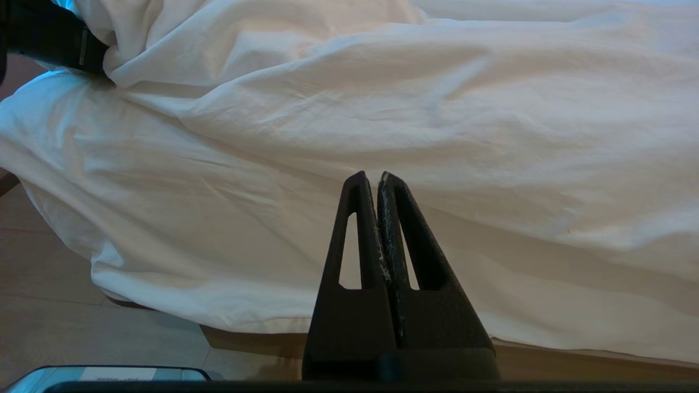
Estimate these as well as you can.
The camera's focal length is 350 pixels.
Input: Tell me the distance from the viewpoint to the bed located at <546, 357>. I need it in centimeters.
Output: roughly 44.5 cm
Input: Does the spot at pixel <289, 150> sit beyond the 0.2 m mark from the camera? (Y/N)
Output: Y
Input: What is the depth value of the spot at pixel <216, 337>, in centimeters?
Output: roughly 70.8 cm
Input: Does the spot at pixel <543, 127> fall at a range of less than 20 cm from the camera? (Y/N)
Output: N
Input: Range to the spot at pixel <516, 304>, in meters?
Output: roughly 0.400 m
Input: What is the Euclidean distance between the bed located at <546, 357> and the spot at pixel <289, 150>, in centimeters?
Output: roughly 41.4 cm
